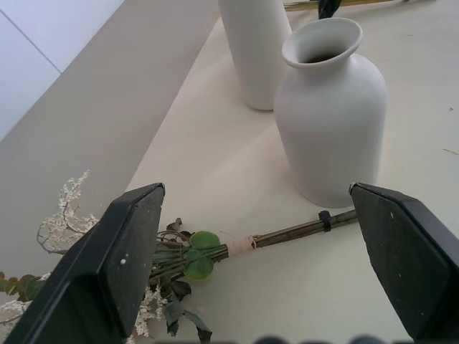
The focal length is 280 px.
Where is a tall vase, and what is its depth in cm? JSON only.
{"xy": [330, 100], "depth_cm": 17.3}
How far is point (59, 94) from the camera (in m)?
0.608
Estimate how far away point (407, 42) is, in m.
0.332
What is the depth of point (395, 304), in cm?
7.7
